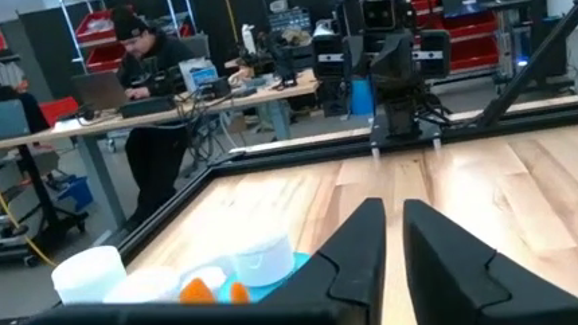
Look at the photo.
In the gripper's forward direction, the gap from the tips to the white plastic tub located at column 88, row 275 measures 6.5 cm.
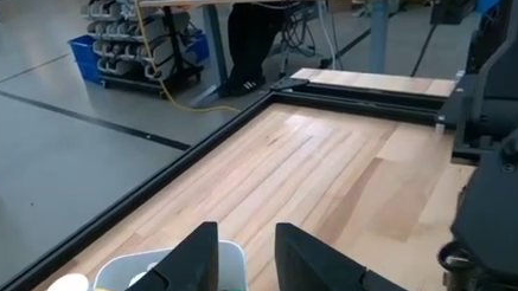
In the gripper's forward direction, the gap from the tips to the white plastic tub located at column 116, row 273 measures 21.7 cm.
